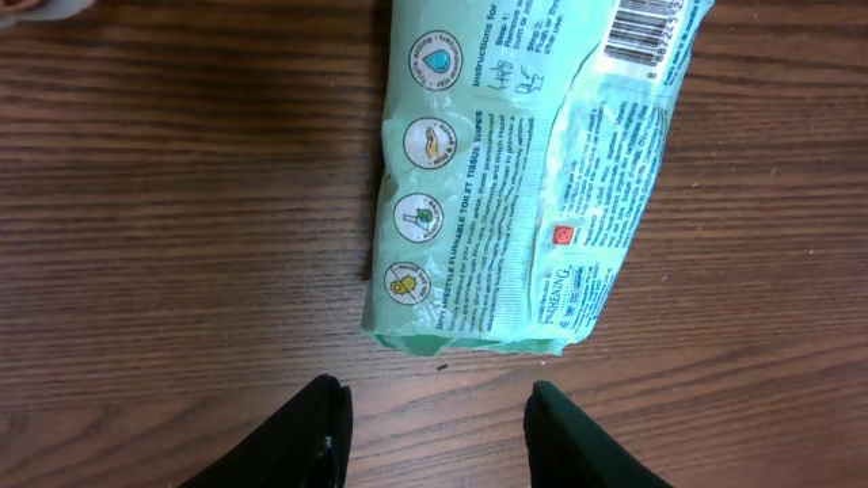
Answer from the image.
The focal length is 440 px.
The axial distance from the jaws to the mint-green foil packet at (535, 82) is 1.7 inches.
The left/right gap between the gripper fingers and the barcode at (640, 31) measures 1.9 inches to the right.
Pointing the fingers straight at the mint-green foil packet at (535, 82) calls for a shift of 1.0 inches to the right and 2.4 inches up.
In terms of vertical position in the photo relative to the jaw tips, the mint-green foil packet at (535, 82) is further up.
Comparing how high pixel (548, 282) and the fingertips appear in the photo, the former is higher.
